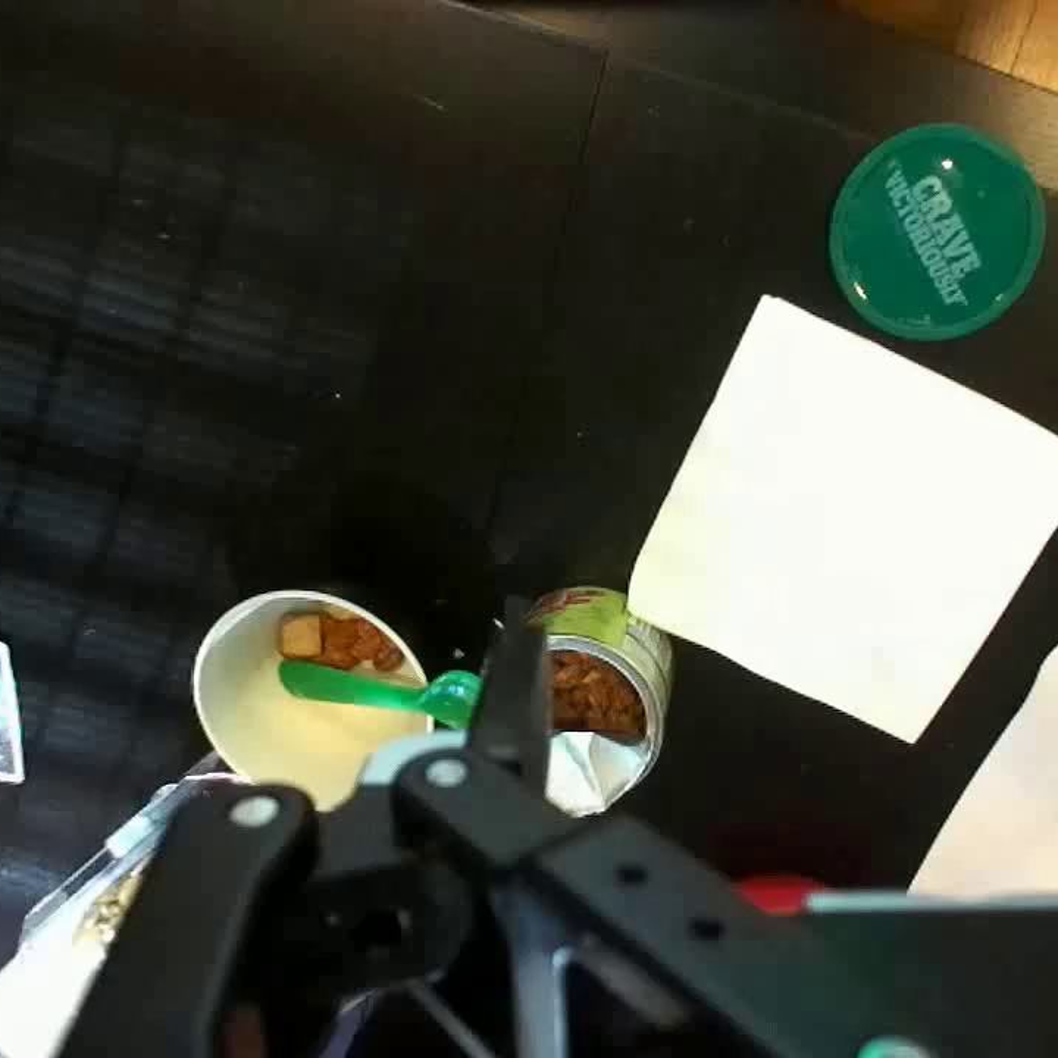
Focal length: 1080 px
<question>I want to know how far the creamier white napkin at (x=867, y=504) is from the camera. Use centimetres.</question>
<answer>49.9 centimetres</answer>
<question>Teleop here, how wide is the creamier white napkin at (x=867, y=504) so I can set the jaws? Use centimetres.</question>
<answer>16.7 centimetres</answer>
